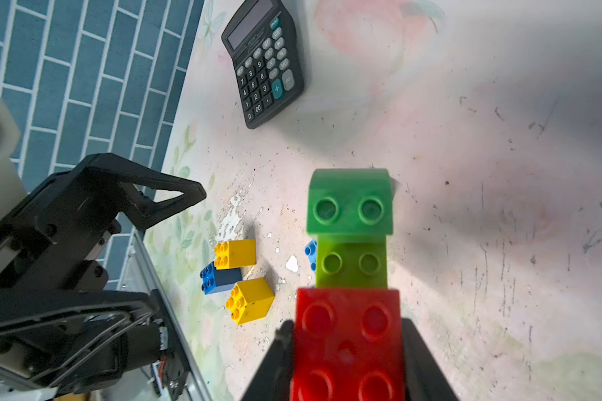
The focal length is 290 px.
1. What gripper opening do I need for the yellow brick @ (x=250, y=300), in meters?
I'd say 0.054 m.
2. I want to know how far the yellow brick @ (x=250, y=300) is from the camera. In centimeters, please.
Around 32.5 cm.
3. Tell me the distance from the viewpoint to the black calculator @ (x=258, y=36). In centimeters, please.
40.1 cm or so.
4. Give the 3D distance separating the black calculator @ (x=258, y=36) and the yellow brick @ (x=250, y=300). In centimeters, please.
roughly 32.3 cm
